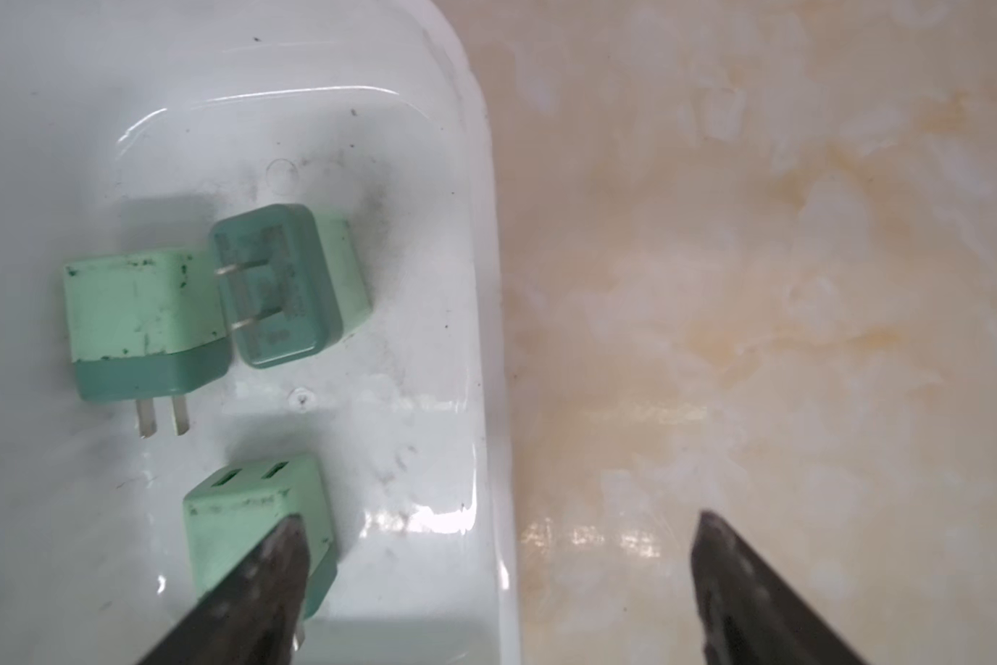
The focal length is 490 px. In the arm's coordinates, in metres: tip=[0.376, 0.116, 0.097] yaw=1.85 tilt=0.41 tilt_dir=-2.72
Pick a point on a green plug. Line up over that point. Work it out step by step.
Green plug: pixel (150, 347)
Spot straight below the gripper: (513, 496)
Error right in the picture ≈ -0.120 m
Error up in the picture ≈ 0.026 m
Picture right, in the arm's axes = (cos(yaw), sin(yaw)) = (cos(1.85), sin(1.85)) = (-0.276, 0.961)
Picture up, in the arm's axes = (-sin(yaw), cos(yaw)) = (-0.961, -0.276)
Move = error right × picture right + error up × picture up = -0.120 × (-0.276, 0.961) + 0.026 × (-0.961, -0.276) = (0.008, -0.122) m
Goal = tip + move = (0.376, 0.116) + (0.008, -0.122) = (0.384, -0.006) m
Distance to move = √(0.008² + (-0.122)²) = 0.122 m
Lined up already (within 0.02 m)? 0.122 ≥ 0.02, so no
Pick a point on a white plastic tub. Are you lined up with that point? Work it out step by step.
White plastic tub: pixel (92, 98)
Spot straight below the gripper: (513, 496)
Error right in the picture ≈ -0.151 m
Error up in the picture ≈ 0.105 m
Picture right, in the arm's axes = (cos(yaw), sin(yaw)) = (cos(1.85), sin(1.85)) = (-0.276, 0.961)
Picture up, in the arm's axes = (-sin(yaw), cos(yaw)) = (-0.961, -0.276)
Move = error right × picture right + error up × picture up = -0.151 × (-0.276, 0.961) + 0.105 × (-0.961, -0.276) = (-0.059, -0.174) m
Goal = tip + move = (0.376, 0.116) + (-0.059, -0.174) = (0.317, -0.058) m
Distance to move = √((-0.059)² + (-0.174)²) = 0.184 m
Lined up (within 0.02 m)? 0.184 ≥ 0.02, so no
